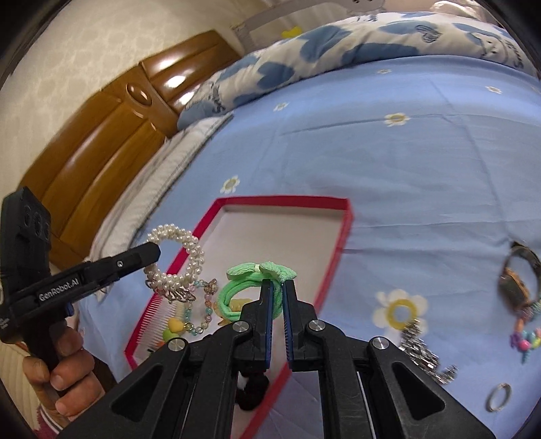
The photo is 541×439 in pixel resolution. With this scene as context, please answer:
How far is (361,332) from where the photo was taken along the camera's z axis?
0.140 meters

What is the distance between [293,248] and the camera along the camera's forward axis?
0.730 ft

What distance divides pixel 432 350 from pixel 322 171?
0.250 m

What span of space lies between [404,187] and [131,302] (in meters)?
0.472

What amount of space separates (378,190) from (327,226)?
0.074 meters

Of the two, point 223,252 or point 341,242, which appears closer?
point 341,242

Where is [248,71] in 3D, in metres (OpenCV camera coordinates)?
(-0.106, -0.641, 0.643)

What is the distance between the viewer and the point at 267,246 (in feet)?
0.799

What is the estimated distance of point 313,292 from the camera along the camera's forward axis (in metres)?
0.182

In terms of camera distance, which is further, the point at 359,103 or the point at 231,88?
the point at 231,88

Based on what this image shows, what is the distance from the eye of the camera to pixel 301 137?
0.355 meters

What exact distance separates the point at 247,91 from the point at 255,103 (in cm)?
6.8

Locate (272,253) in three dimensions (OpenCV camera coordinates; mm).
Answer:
(-3, 24, 233)

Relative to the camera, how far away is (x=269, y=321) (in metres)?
0.084

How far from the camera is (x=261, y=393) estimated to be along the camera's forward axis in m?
0.128

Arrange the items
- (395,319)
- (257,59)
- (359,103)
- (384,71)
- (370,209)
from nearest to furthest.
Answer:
(395,319) < (370,209) < (359,103) < (384,71) < (257,59)

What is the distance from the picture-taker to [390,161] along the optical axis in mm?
225

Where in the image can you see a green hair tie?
(243,287)
